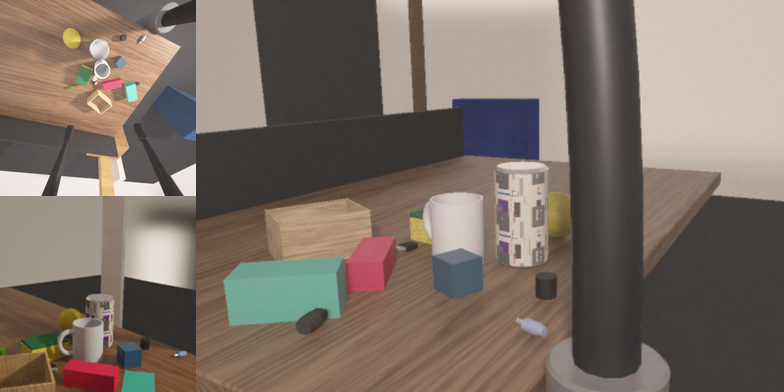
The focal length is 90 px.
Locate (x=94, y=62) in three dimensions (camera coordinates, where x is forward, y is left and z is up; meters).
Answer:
(0.426, 0.016, 0.174)

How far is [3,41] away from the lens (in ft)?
1.219

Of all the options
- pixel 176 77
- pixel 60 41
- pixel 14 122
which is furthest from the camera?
pixel 176 77

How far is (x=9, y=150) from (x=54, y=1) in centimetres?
133.8

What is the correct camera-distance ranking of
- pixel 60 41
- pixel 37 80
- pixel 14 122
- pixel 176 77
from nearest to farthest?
pixel 60 41
pixel 37 80
pixel 14 122
pixel 176 77

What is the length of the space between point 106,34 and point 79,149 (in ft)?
2.213

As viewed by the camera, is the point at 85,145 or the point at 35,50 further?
the point at 85,145

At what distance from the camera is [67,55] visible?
0.406 m

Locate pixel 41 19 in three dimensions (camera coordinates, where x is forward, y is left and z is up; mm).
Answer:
(337, 219, 304)

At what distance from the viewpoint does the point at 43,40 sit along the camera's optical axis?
0.373 meters

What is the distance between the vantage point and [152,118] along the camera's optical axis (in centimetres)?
184.3

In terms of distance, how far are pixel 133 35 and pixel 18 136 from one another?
825mm

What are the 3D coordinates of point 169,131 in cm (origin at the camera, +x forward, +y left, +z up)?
(210.3, -170.9, -81.1)

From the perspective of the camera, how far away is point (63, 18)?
338 millimetres

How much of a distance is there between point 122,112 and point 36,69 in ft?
1.833

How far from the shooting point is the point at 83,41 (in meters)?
0.380

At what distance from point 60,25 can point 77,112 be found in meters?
0.461

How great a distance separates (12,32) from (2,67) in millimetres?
184

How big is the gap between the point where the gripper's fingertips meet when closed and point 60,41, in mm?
414

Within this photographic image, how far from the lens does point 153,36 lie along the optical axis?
0.377 metres

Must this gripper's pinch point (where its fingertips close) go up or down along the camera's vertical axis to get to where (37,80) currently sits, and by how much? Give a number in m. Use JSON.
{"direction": "up", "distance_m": 0.134}

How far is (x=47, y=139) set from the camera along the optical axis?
0.574m

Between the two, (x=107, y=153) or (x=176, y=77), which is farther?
(x=176, y=77)

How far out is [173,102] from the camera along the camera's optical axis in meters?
1.289

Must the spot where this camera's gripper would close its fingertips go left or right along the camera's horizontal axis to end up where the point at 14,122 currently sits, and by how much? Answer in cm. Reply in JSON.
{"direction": "left", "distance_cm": 57.3}

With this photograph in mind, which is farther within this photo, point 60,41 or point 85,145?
point 85,145

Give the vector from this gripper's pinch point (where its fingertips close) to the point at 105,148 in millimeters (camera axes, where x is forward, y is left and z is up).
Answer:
(530, -50, -340)
